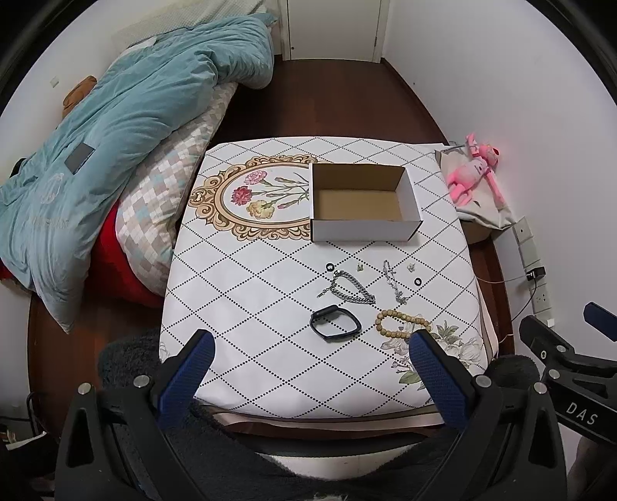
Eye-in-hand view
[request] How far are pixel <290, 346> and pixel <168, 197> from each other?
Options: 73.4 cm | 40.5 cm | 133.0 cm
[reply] 40.5 cm
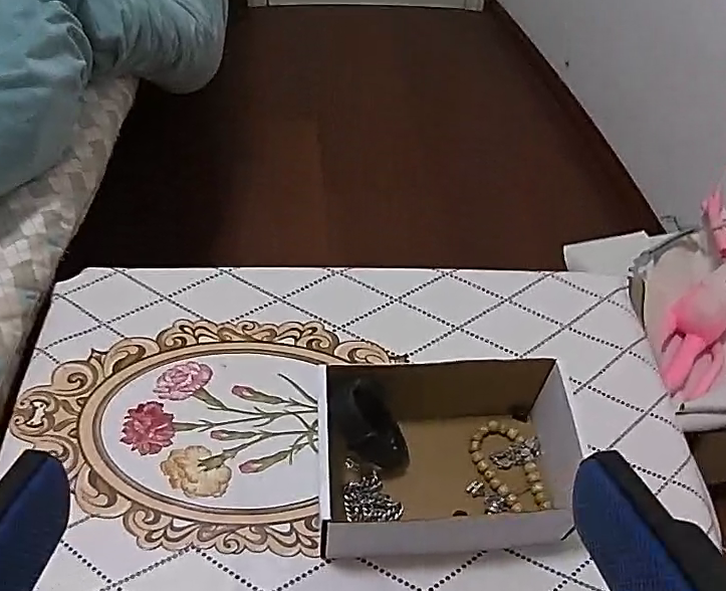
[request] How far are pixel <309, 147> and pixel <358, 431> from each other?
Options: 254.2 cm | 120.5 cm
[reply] 120.5 cm
